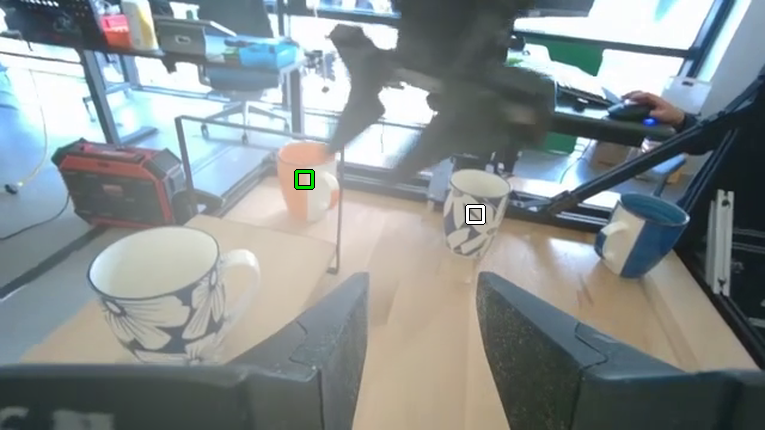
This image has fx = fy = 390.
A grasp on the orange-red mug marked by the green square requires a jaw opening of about 8.5 centimeters.
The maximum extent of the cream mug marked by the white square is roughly 12.5 centimeters.
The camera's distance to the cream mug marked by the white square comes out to 51.2 centimeters.
